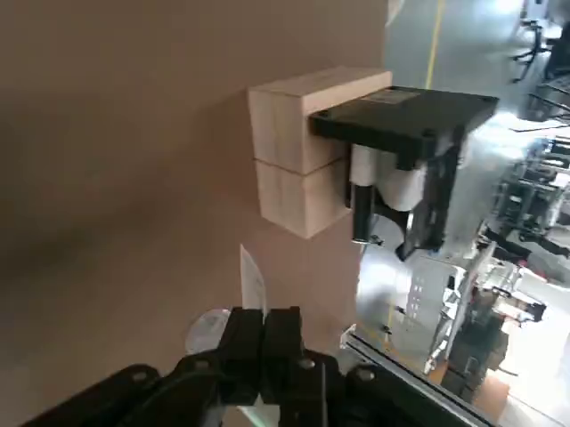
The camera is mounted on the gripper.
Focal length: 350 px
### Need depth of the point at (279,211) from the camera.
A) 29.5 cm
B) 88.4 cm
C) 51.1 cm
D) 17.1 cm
C

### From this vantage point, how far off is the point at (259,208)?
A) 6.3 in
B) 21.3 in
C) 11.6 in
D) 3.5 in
B

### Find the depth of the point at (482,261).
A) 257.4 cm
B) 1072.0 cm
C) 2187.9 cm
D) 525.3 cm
A

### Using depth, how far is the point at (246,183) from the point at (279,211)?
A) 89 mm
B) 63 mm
B

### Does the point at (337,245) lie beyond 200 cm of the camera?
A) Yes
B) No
B

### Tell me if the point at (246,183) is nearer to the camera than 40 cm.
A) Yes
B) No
B

